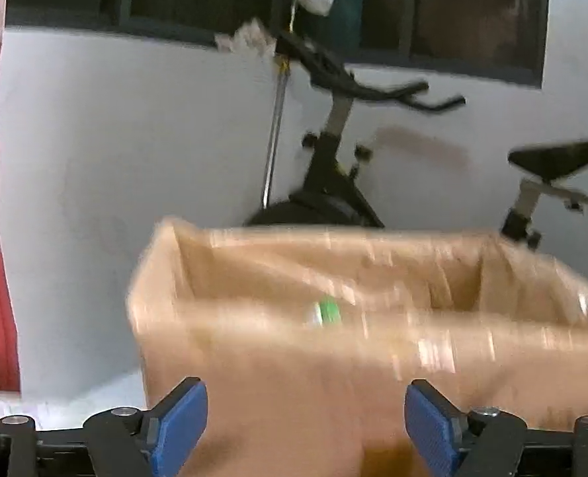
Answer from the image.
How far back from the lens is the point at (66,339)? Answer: 47.6 in
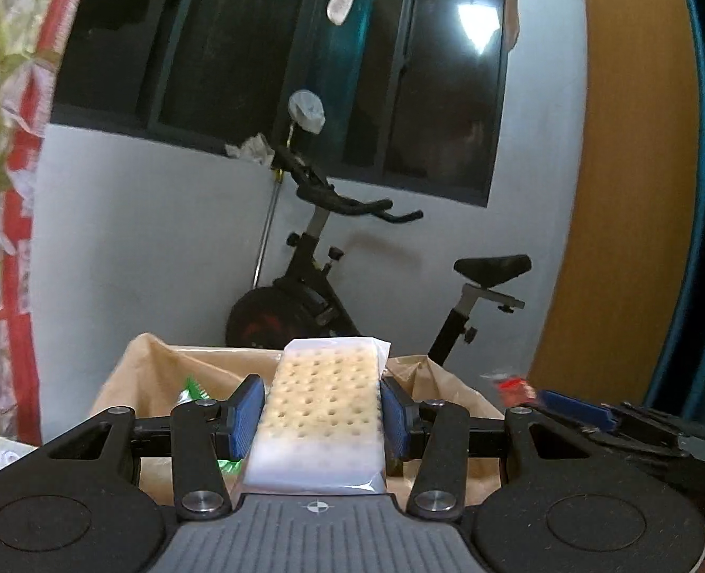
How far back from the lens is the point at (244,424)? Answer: 4.1 in
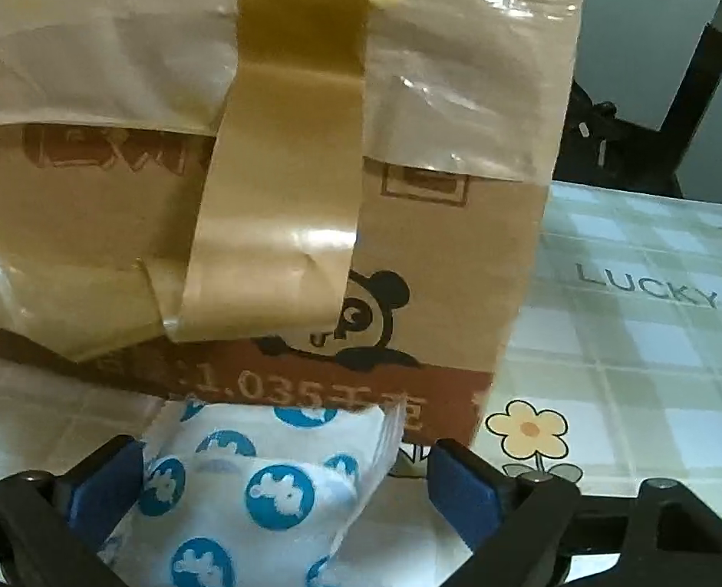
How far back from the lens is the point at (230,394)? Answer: 7.0 in
